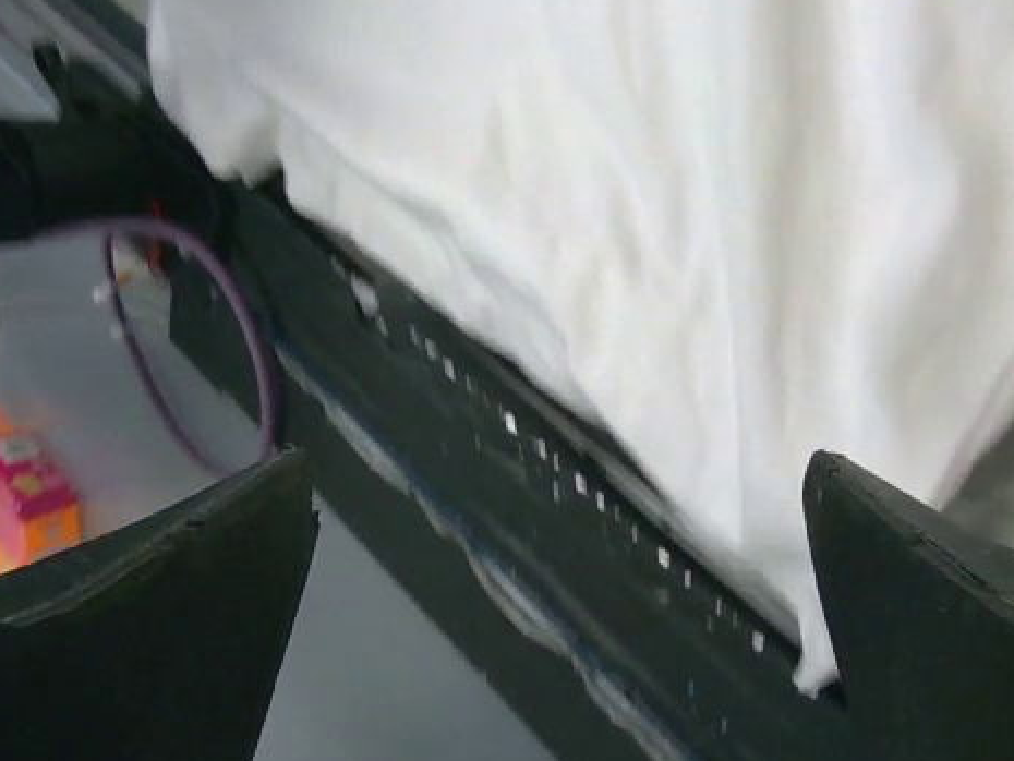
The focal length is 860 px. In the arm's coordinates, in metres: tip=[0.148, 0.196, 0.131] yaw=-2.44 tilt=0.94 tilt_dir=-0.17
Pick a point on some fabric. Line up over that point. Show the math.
Fabric: at (781, 149)
Going straight down, the gripper lands at: (853, 370)
Offset right in the picture ≈ -0.023 m
Offset up in the picture ≈ 0.059 m
Picture right, in the arm's axes = (cos(yaw), sin(yaw)) = (cos(-2.44), sin(-2.44)) = (-0.764, -0.645)
Picture up, in the arm's axes = (-sin(yaw), cos(yaw)) = (0.645, -0.764)
Move = offset right × picture right + offset up × picture up = -0.023 × (-0.764, -0.645) + 0.059 × (0.645, -0.764) = (0.056, -0.030) m
Target = tip + move = (0.148, 0.196) + (0.056, -0.030) = (0.204, 0.166) m
Length of the move = √(0.056² + (-0.030)²) = 0.064 m
Lined up to begin with (within 0.02 m)? 0.064 ≥ 0.02, so no
